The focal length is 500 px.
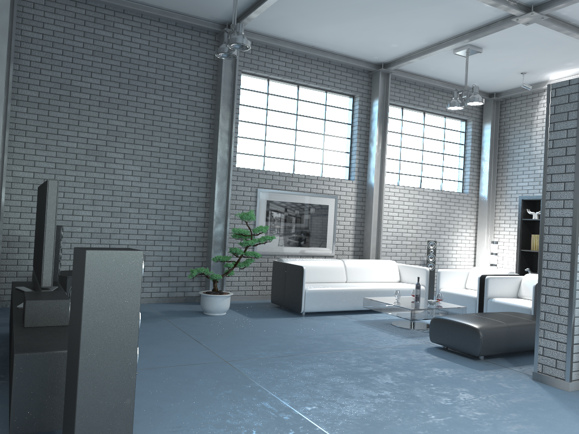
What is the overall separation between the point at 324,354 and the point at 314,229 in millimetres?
3656

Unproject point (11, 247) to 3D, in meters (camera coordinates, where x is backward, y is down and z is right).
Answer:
(-6.09, 0.37, -3.38)

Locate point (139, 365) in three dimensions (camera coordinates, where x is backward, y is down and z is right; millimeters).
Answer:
(-4011, 1187, -1201)

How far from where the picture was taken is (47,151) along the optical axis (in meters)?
6.27

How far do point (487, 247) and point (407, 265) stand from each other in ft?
9.32

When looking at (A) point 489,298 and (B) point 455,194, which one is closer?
(A) point 489,298

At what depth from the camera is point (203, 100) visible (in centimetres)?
725

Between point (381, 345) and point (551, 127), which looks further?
point (381, 345)

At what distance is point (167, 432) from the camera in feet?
9.15

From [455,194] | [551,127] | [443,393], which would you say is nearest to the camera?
[443,393]

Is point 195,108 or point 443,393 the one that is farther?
point 195,108

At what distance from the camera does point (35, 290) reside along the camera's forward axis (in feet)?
12.9

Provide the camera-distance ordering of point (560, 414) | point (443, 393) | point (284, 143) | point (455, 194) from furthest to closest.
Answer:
1. point (455, 194)
2. point (284, 143)
3. point (443, 393)
4. point (560, 414)

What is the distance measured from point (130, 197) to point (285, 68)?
314cm

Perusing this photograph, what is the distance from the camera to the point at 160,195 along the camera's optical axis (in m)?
6.97

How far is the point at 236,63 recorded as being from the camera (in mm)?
7191

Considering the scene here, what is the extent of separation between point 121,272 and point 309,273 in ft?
17.3

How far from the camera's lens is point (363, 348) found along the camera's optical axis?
5.00m

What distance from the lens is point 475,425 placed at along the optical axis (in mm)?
3131

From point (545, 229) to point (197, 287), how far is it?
15.5 feet

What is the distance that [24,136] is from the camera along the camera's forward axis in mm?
6143

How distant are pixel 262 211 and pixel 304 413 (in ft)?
15.6

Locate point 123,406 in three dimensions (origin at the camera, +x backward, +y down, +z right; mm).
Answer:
(-2104, 796, -696)
